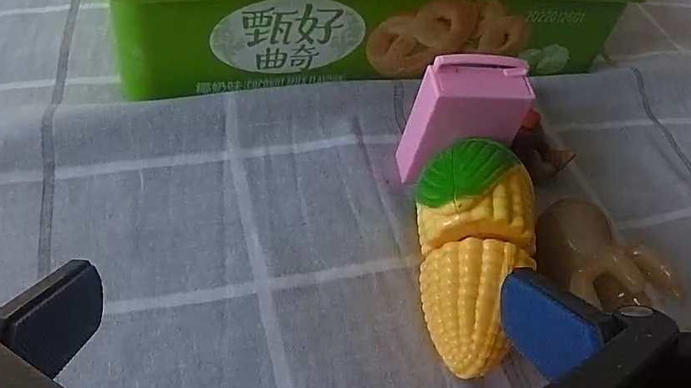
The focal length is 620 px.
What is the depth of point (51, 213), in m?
0.20
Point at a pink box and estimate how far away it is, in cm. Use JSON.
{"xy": [470, 95], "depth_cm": 19.9}
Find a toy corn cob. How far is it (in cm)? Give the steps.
Pixel: (474, 192)
Opposite edges: (422, 260), (532, 255)
Apparent size = √((532 - 422)² + (260 - 255)²) = 110 px
Physical size ≈ 3.3 cm
Depth = focal length × physical size / apparent size = 620 × 3.3 / 110 = 18.6 cm
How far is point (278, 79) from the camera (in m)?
0.25
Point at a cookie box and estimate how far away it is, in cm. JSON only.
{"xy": [193, 24], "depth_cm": 21.9}
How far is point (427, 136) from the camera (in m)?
0.21
